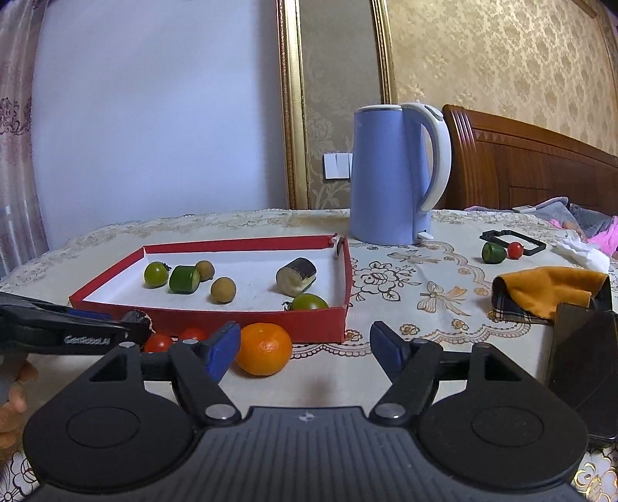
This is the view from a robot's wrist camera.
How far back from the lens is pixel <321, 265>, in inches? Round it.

15 inches

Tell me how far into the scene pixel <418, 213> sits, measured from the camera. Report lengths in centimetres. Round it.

44 centimetres

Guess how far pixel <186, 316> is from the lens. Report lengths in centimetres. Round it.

23 centimetres

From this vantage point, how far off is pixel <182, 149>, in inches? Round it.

38 inches

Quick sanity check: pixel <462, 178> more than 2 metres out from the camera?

nope

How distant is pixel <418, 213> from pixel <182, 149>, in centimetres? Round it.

91 centimetres

